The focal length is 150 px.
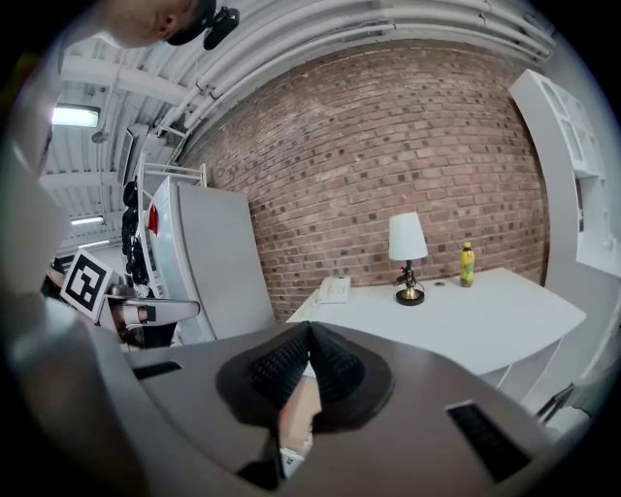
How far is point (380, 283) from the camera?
0.81 meters

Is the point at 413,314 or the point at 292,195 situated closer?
the point at 413,314

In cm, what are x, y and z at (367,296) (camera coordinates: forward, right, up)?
(72.5, 28.7, -24.9)

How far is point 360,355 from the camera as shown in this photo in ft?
0.20

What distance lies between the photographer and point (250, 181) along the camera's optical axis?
1025 mm

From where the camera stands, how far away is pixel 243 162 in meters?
1.03

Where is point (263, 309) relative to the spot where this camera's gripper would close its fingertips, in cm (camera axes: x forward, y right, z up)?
(87.6, -34.8, -37.9)

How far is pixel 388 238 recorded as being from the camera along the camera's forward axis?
0.76 metres

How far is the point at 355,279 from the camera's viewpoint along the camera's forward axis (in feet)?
2.84

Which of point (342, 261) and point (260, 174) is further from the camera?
point (260, 174)

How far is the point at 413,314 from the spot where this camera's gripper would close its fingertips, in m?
0.58

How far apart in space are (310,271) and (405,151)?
927 millimetres

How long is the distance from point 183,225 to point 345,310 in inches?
33.85

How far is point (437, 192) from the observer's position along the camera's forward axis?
0.62 meters

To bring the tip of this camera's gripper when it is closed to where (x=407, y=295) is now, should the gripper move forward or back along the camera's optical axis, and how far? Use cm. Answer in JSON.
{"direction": "forward", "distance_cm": 45.7}

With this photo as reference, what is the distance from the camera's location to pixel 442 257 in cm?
66.3

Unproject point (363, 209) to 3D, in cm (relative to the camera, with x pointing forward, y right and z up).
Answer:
(78.5, 28.5, 22.6)

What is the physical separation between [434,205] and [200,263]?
4.101 feet

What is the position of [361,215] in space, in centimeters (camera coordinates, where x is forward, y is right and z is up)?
(79.5, 27.6, 18.9)

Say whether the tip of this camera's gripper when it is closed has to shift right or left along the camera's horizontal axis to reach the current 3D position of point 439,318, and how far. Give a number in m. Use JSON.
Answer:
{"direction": "right", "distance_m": 0.463}

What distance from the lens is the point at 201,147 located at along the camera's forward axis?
1225 mm

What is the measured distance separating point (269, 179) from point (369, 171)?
0.67 metres

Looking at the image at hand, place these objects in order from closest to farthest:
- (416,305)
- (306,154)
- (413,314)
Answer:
(413,314) → (416,305) → (306,154)

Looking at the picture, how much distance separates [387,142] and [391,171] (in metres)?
0.18

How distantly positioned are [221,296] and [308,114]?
126.5 centimetres

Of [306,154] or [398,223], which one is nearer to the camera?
[398,223]

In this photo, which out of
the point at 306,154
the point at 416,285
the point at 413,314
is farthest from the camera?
the point at 306,154
